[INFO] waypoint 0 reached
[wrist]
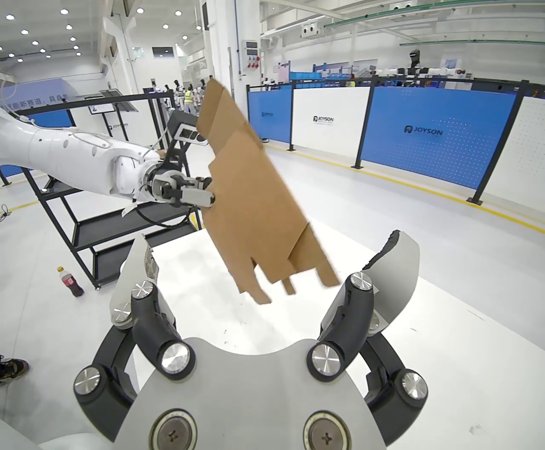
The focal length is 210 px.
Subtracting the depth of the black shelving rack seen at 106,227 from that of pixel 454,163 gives 2.6 ft.
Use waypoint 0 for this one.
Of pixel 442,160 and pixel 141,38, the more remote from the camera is pixel 141,38.
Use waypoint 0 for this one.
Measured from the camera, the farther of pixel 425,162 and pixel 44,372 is pixel 425,162.
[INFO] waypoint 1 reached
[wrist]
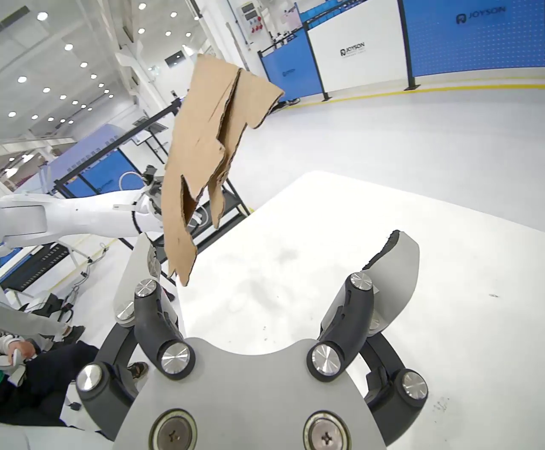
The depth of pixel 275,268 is 1.6 ft.
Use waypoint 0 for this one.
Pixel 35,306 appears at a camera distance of 4.1 ft.
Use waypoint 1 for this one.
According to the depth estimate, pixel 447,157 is 4.5 ft from the camera.
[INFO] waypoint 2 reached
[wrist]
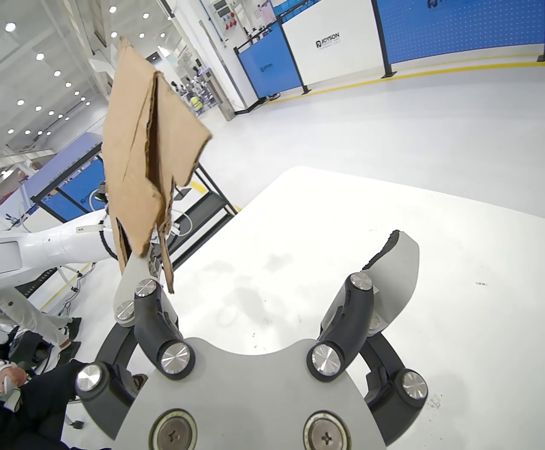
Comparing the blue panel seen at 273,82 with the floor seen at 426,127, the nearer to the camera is the floor.
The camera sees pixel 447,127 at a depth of 4.5 ft.
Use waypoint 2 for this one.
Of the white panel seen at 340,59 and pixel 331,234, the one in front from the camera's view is pixel 331,234.
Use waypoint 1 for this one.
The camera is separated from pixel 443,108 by 5.7 ft.
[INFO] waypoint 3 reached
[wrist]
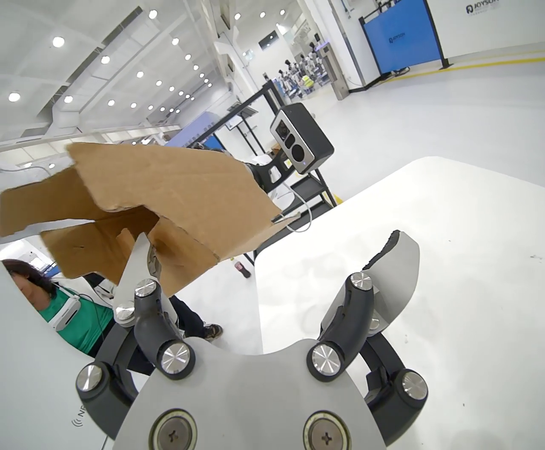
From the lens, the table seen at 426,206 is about 1.4 ft away.
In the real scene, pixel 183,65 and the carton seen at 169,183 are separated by 22.1 ft, point to point.
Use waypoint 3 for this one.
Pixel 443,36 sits 7.4 ft from the camera.
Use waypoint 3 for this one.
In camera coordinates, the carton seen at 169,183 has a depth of 0.4 ft.
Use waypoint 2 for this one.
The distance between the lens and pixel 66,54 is 13.2 ft.
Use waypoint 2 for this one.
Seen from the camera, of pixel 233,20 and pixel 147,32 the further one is pixel 147,32.
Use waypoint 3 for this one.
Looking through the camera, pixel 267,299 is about 1.7 ft away.
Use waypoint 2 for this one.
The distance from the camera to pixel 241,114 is 16.1 ft.
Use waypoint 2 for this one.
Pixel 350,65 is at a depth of 8.5 ft.
